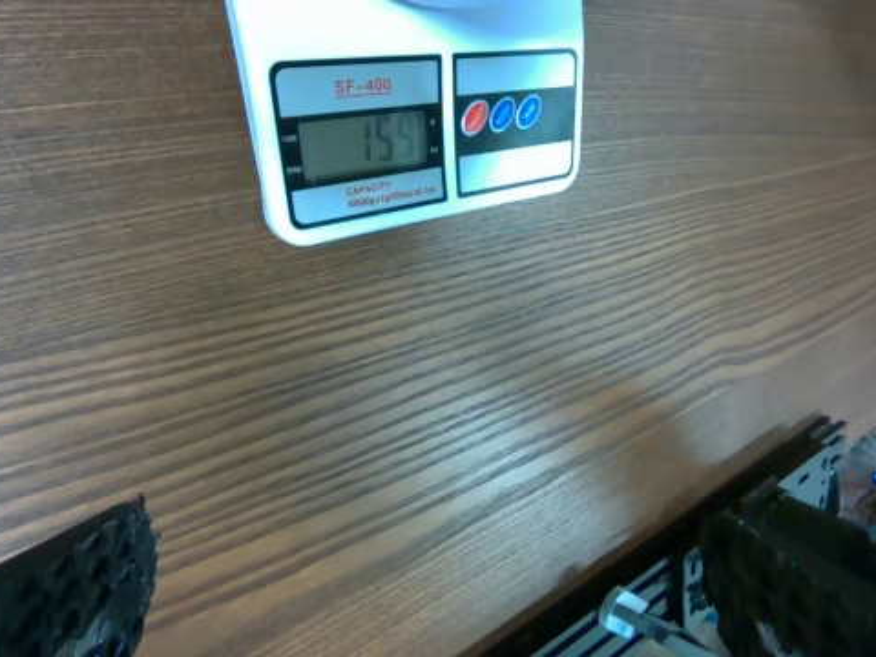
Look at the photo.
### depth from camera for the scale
0.220 m

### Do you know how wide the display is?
0.020 m

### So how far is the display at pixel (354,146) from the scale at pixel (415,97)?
0.030 m

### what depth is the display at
0.212 m

